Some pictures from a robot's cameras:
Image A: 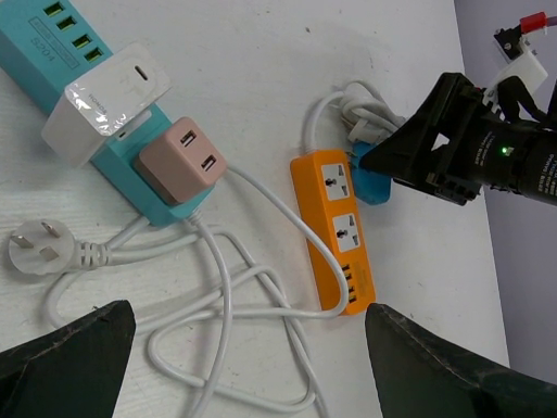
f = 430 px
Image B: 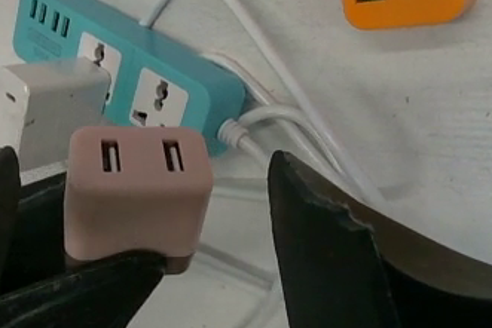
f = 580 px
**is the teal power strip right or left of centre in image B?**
left

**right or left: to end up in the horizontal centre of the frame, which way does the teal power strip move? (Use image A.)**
right

